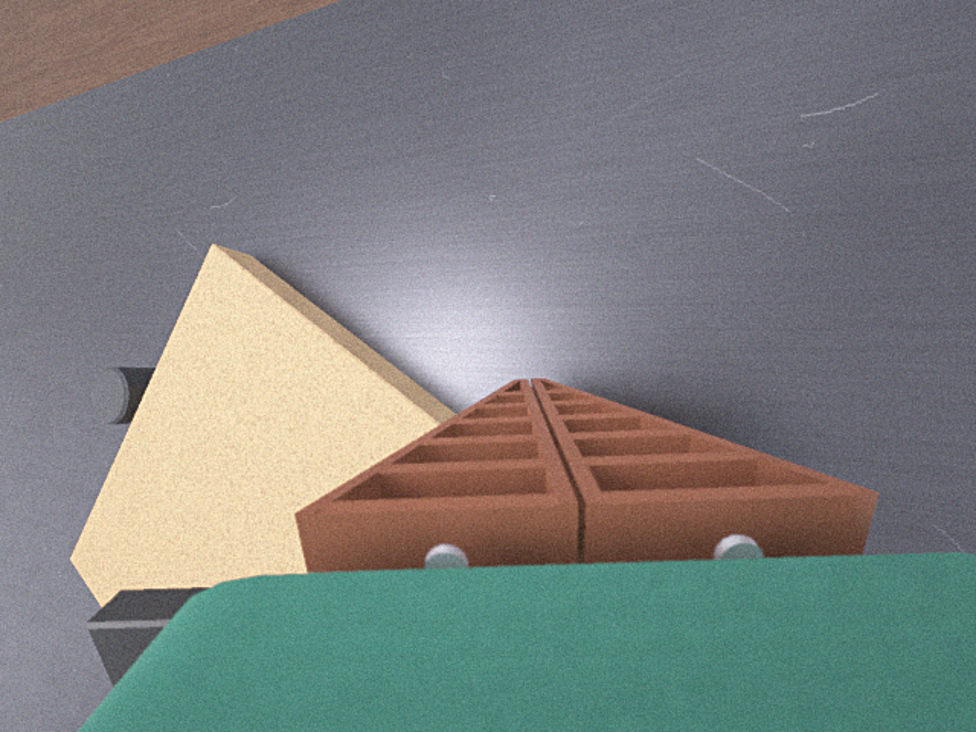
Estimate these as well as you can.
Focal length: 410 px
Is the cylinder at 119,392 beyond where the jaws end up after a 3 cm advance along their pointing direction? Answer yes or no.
yes
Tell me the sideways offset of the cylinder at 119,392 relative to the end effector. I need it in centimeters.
Roughly 19.6 cm left.
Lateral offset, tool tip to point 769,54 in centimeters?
7.4 cm right to line up with point 769,54.
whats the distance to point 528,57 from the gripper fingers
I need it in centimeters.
Close to 13.0 cm.
